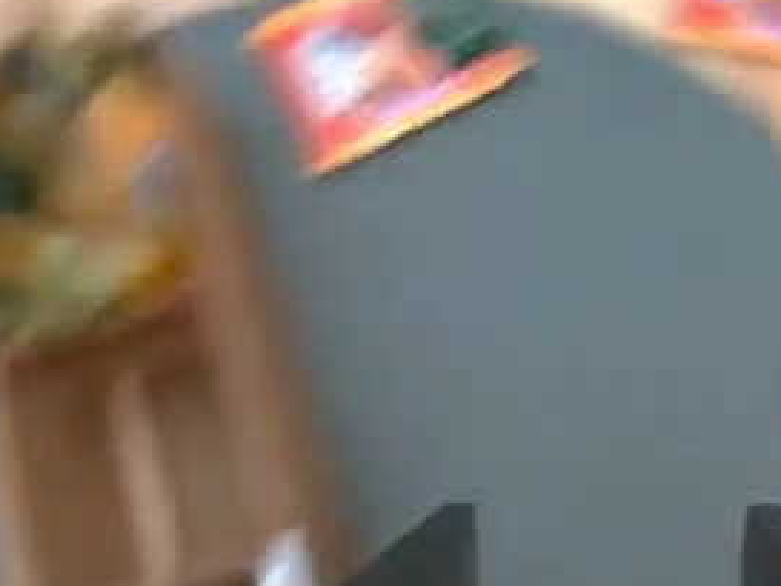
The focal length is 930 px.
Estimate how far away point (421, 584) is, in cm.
8.0
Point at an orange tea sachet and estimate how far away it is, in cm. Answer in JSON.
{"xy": [390, 50], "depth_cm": 32.2}
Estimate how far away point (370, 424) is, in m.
0.292
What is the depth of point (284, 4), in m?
0.336
